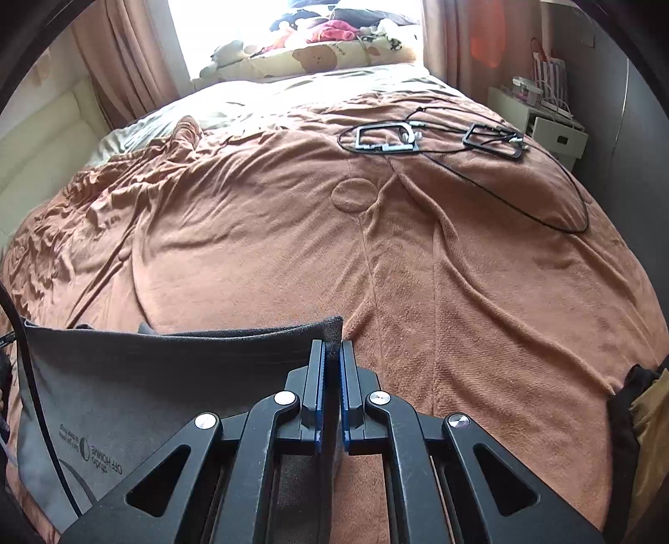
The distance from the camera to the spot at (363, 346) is 19 cm.
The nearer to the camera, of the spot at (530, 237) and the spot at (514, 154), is the spot at (530, 237).
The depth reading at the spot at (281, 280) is 25 cm.
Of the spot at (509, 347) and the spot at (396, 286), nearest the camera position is the spot at (509, 347).
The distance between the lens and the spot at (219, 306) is 24 cm.
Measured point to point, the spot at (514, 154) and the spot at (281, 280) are 33 cm apart.
